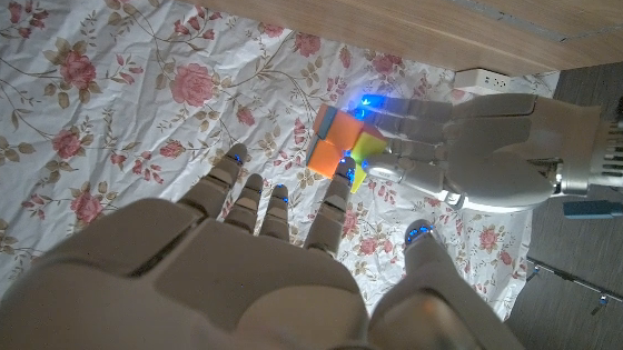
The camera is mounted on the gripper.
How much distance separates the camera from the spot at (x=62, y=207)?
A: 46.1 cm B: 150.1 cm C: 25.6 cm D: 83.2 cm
A
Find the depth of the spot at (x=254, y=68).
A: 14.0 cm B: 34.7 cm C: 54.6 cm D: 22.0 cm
C
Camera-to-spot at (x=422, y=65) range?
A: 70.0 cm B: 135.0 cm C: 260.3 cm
A
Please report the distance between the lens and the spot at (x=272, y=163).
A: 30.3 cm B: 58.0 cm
B
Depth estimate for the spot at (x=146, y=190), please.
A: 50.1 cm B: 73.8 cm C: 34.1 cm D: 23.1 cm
A
